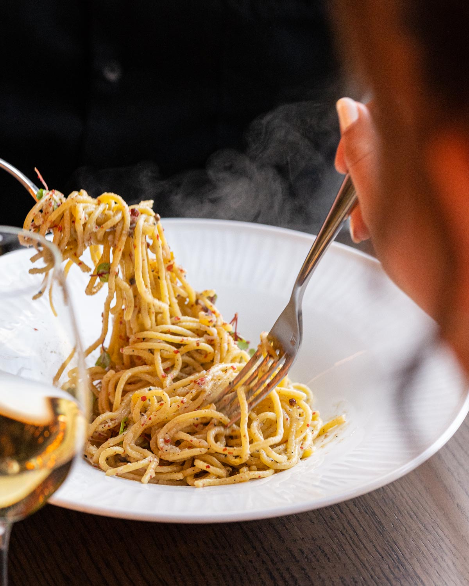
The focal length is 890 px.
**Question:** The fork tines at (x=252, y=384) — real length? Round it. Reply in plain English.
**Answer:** Along its longest axis, the fork tines at (x=252, y=384) measures 5 centimeters.

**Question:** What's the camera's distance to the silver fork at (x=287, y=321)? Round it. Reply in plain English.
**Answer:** In this image, the depth of the silver fork at (x=287, y=321) is roughly 49 centimeters.

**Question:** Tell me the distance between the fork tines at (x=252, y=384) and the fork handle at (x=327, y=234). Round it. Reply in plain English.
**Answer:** The actual distance between the fork tines at (x=252, y=384) and the fork handle at (x=327, y=234) is close to 10 centimeters.

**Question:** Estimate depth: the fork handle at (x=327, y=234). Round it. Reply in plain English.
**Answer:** From the viewpoint of this photo, the fork handle at (x=327, y=234) is 46 centimeters away.

